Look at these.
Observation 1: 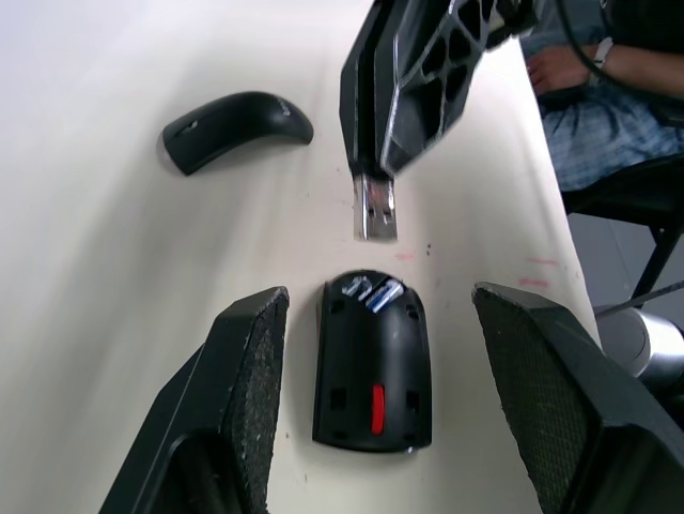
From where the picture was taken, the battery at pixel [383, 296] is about 22 cm away.
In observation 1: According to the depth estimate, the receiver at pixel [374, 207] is 9 cm from the camera.
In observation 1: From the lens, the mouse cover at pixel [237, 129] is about 30 cm away.
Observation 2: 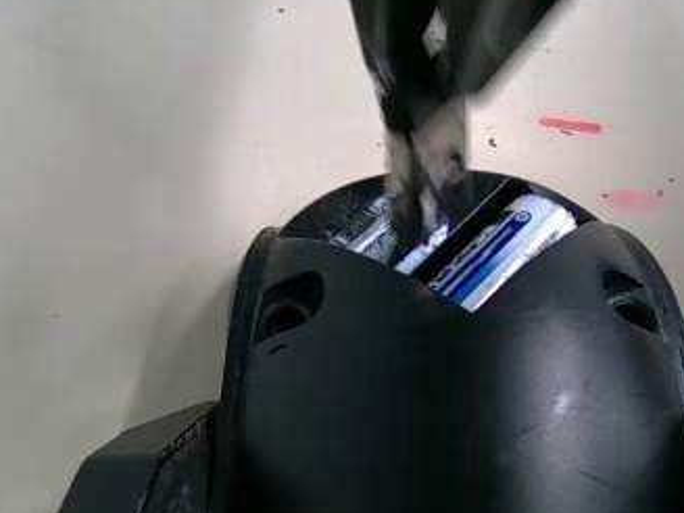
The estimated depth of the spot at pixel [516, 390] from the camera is 9 cm.
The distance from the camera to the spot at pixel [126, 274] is 13 cm.
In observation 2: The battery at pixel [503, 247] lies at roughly 10 cm from the camera.
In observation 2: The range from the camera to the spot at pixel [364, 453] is 9 cm.
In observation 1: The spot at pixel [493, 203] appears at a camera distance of 31 cm.
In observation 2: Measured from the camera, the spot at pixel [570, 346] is 9 cm away.
